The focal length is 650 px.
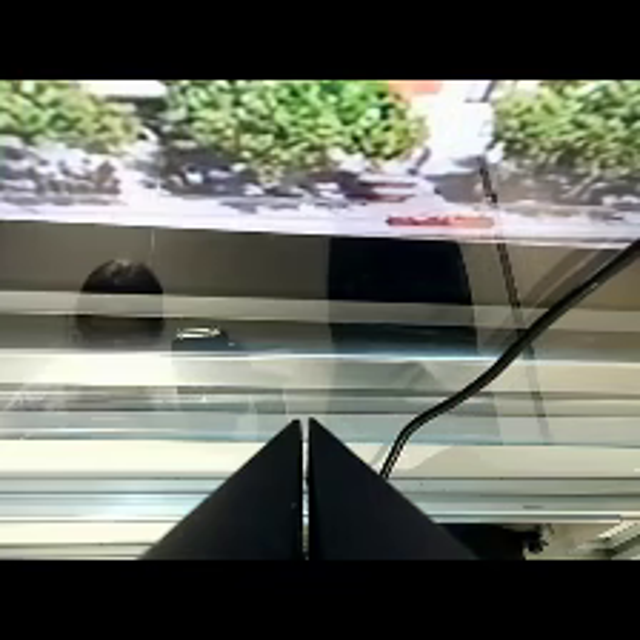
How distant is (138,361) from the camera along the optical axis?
266mm
